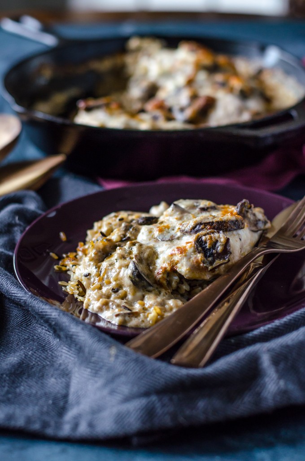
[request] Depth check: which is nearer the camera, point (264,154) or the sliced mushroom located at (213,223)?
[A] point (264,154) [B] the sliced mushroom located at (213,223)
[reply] [B] the sliced mushroom located at (213,223)
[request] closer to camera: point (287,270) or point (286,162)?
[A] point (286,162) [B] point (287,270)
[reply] [B] point (287,270)
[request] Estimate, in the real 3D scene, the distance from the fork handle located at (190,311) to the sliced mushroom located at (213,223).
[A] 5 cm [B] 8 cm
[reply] [B] 8 cm
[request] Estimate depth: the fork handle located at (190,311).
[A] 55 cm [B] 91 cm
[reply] [A] 55 cm
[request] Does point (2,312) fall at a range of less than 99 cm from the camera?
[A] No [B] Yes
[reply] [B] Yes
